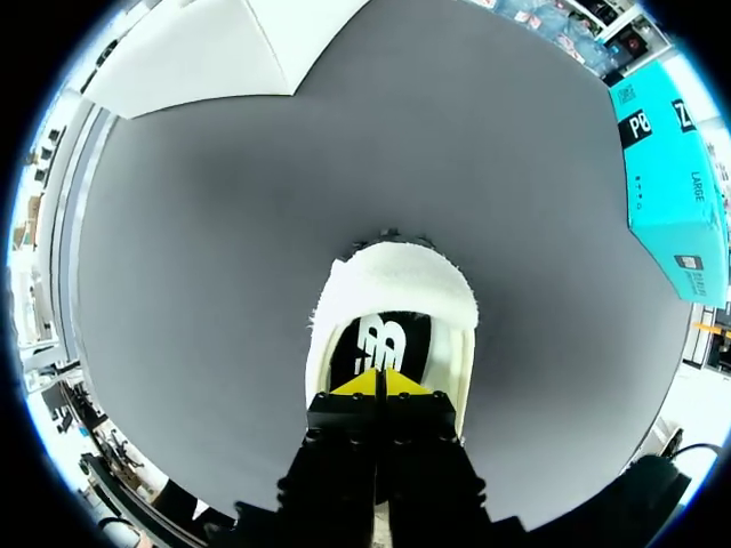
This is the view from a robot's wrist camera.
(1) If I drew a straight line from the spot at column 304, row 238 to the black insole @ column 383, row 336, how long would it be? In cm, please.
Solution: 9.5 centimeters
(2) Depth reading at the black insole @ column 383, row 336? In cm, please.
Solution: 14.1 centimeters
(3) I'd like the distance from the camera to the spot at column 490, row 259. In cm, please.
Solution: 17.9 centimeters
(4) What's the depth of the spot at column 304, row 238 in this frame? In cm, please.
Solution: 17.5 centimeters
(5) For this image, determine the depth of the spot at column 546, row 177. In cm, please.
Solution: 17.4 centimeters
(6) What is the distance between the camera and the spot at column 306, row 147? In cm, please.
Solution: 16.9 centimeters
